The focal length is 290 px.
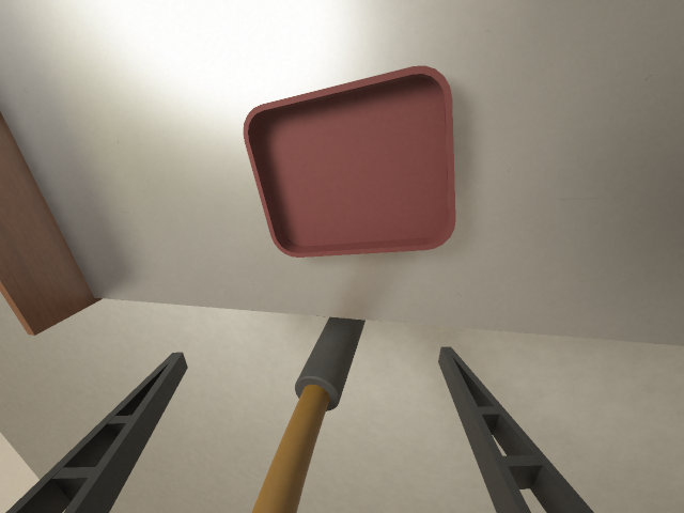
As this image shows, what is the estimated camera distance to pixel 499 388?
126.3cm

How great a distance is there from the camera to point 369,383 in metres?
1.456

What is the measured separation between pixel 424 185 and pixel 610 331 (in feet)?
1.008

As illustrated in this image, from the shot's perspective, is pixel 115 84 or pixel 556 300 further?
pixel 115 84

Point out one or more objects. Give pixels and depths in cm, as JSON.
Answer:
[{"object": "tray", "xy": [357, 166], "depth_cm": 37.2}]

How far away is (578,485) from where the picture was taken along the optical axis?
136.7 cm

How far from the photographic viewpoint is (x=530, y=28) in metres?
0.279

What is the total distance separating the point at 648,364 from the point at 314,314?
1.314 m

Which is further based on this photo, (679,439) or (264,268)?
(679,439)

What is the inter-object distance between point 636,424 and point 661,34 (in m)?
1.538

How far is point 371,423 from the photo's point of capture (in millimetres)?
1575

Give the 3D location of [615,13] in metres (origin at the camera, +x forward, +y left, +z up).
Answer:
(0.261, -0.245, 0.218)

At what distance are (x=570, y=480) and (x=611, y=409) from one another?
0.486m

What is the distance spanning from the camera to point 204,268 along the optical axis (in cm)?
51.9

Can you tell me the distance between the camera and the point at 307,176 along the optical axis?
0.396 meters

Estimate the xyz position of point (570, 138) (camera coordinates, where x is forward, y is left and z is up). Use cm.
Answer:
(30.5, -24.0, 12.4)

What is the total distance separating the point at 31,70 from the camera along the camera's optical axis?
44.6cm

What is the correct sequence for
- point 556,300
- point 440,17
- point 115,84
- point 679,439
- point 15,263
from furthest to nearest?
point 679,439 > point 15,263 > point 115,84 > point 556,300 > point 440,17
